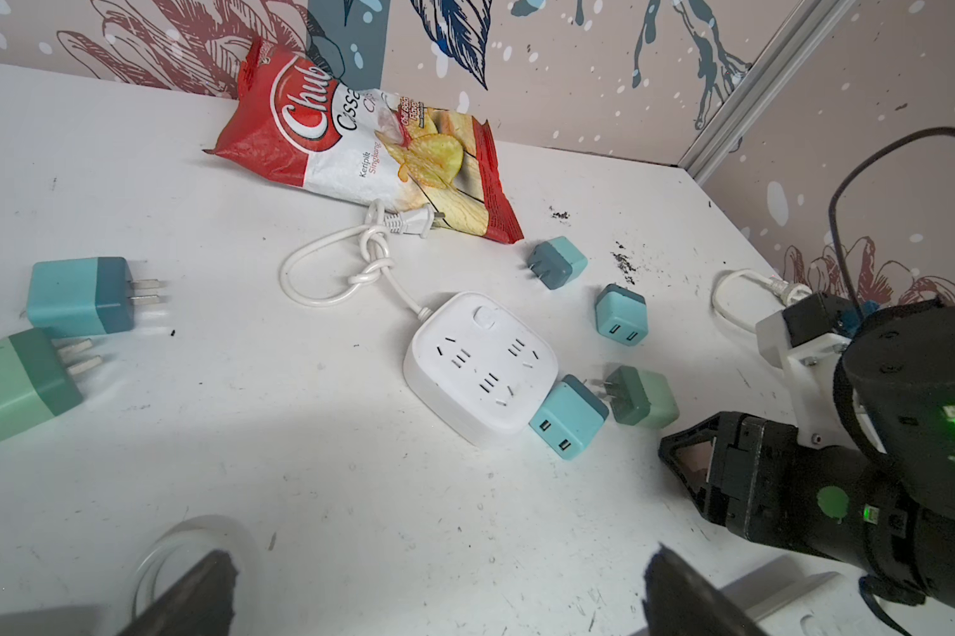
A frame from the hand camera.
To extend this photo's scene beyond the gripper, continuing away from the plug located at column 82, row 301, should I add canvas on the left or right edge?
A: right
B: left
A
From the viewpoint of someone looking back toward the camera, is the white power strip located at column 480, row 368 left of the plug located at column 82, row 301?
A: no
B: yes
B
